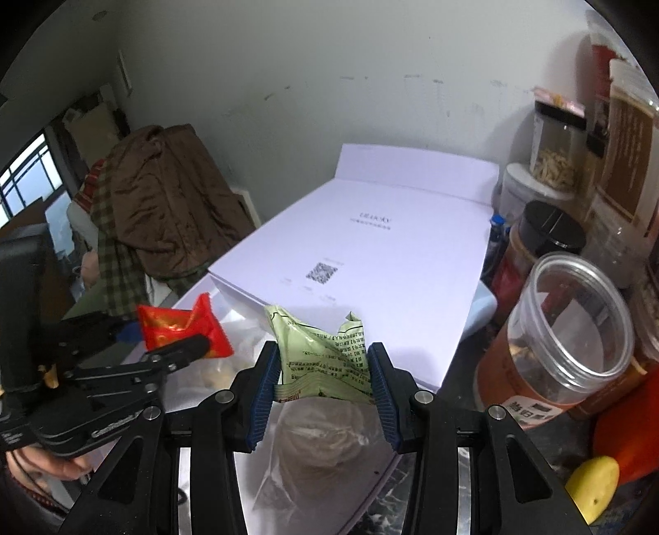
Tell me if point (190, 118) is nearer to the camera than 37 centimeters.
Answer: no
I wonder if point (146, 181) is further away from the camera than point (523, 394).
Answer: yes
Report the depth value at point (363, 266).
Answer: ~19.6 centimeters
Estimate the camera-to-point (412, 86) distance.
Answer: ~23.1 centimeters
